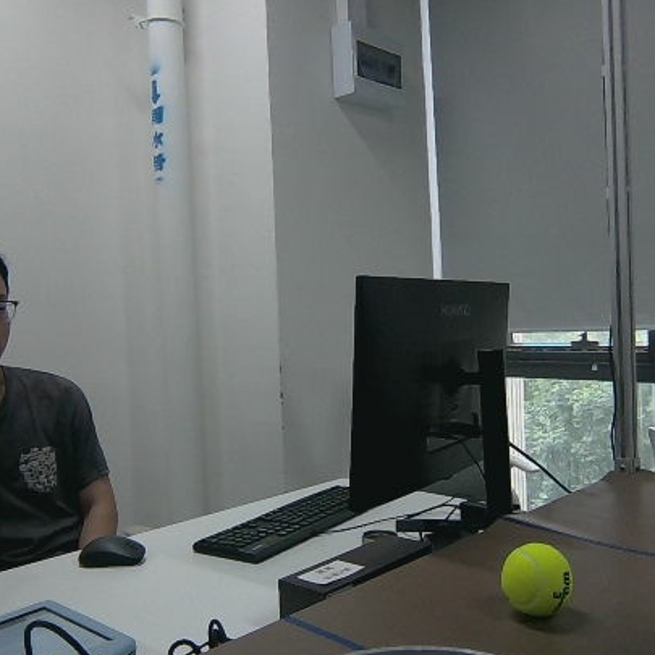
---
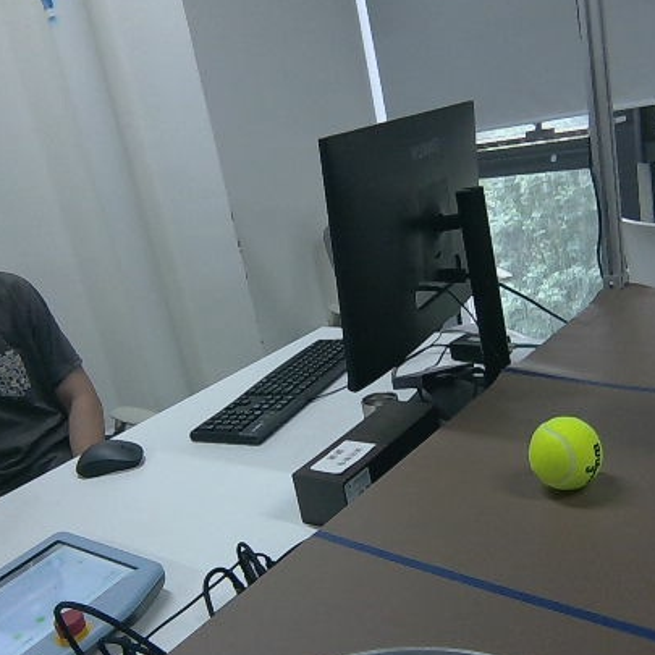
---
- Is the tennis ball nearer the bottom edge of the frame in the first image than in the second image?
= yes
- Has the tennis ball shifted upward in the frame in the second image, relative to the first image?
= yes
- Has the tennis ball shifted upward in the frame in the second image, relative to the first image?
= yes
